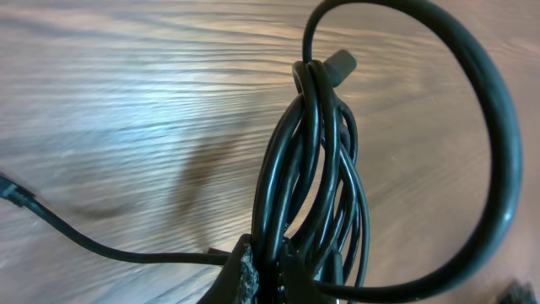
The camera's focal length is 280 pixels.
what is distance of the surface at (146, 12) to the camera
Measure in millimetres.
Estimated at 183 millimetres.

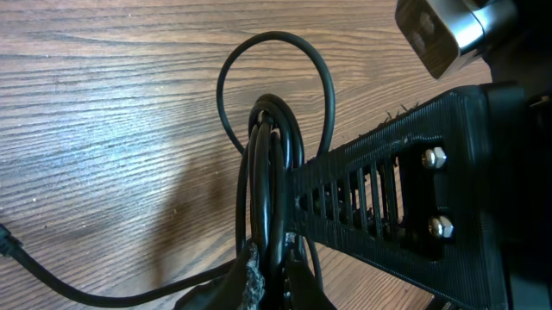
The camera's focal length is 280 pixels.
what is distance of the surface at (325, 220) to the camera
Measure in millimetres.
Estimated at 103 millimetres.

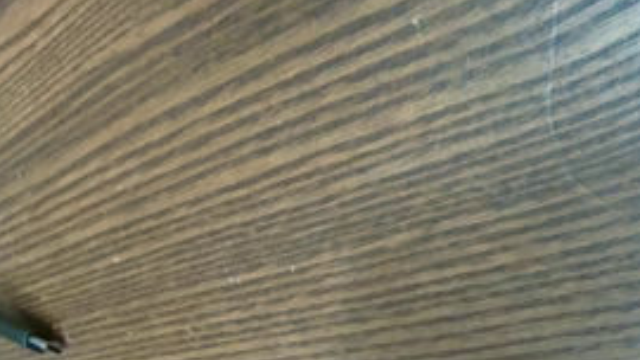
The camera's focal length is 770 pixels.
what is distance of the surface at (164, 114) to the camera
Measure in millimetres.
Estimated at 181 millimetres.

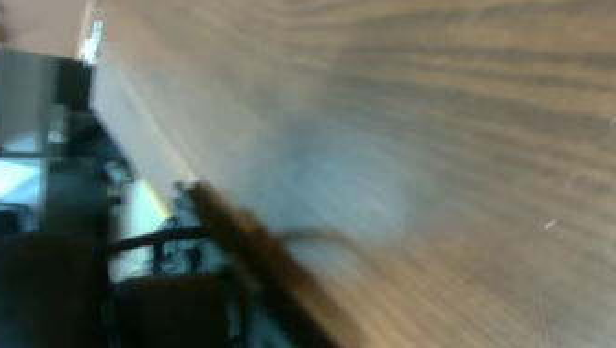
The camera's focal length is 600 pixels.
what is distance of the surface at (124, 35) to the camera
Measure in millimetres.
Estimated at 707 millimetres.

